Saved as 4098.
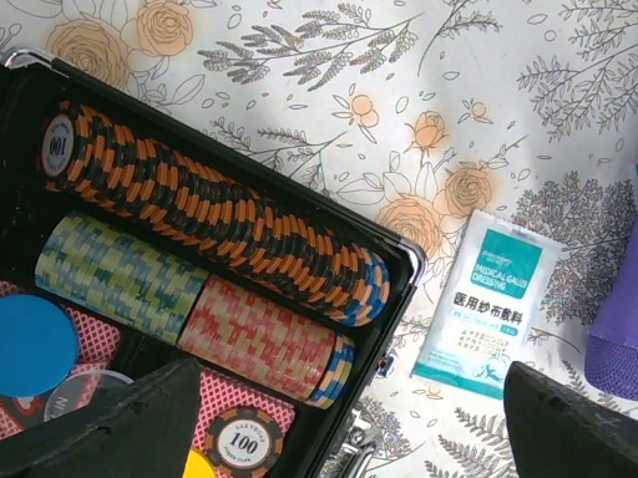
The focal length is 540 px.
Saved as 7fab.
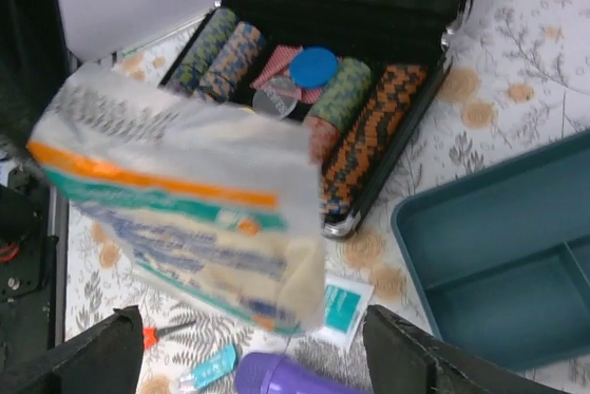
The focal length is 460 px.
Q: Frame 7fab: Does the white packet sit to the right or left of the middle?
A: left
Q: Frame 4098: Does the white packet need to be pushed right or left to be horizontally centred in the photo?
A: left
